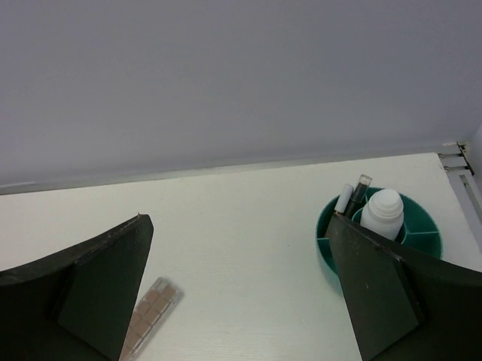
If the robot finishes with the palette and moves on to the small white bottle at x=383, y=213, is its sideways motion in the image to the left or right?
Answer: right
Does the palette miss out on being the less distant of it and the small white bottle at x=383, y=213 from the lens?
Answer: yes
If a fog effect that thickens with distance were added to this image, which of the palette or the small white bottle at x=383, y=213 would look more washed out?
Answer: the palette
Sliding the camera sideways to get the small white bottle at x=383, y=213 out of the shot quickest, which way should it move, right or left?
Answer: left
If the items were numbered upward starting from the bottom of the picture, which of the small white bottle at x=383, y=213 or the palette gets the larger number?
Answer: the small white bottle
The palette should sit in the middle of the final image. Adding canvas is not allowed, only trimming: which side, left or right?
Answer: right
